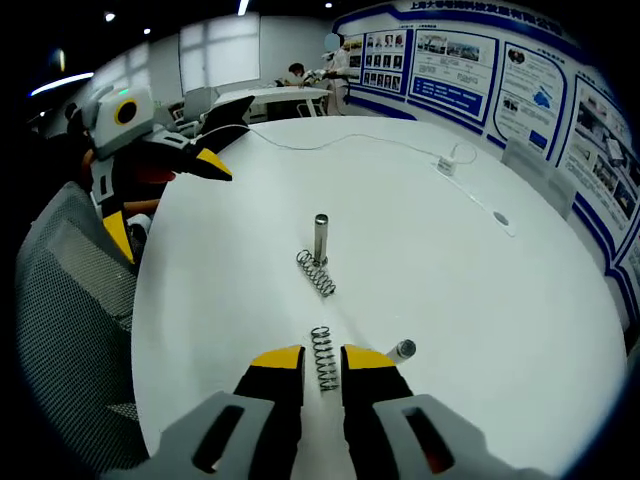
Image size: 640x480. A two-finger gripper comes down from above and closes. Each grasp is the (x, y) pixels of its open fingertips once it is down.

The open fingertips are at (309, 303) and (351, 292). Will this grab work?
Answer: No

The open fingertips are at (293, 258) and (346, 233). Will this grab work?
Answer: Yes

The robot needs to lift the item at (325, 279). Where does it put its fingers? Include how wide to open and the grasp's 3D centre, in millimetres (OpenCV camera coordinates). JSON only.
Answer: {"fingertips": [[297, 255], [344, 236]], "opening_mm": 51, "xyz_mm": [-2, -2, 195]}

